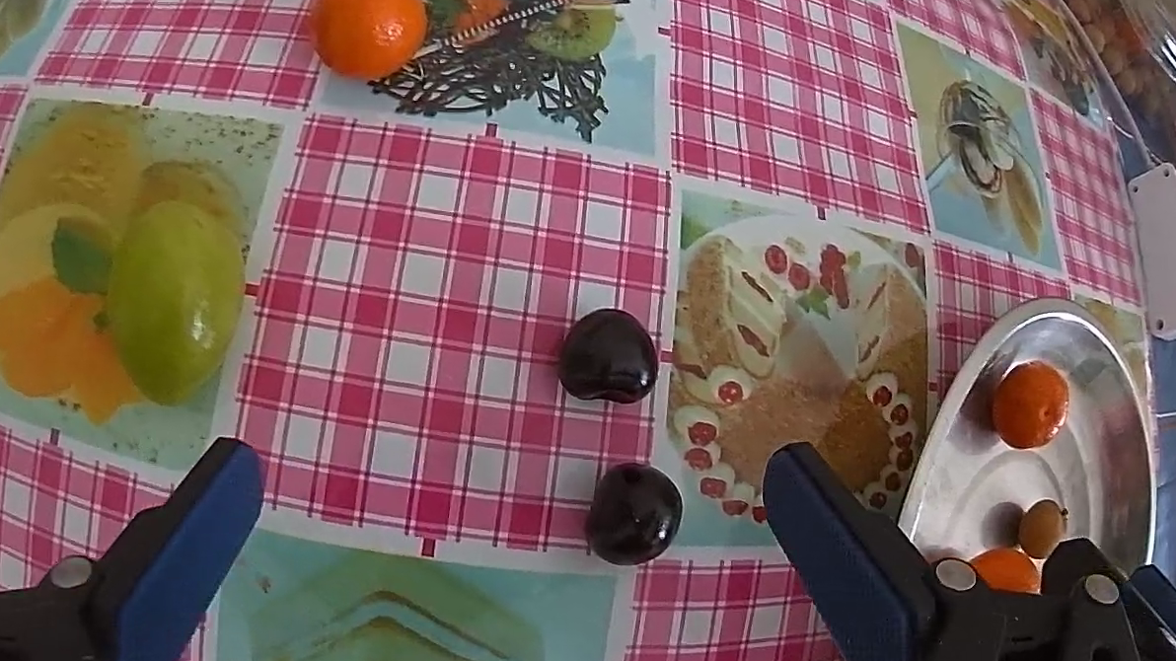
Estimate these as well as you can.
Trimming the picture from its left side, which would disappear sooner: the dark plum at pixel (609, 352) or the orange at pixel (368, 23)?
the orange
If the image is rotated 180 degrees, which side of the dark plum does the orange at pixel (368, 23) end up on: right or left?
right
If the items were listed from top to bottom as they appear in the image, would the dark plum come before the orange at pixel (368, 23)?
no
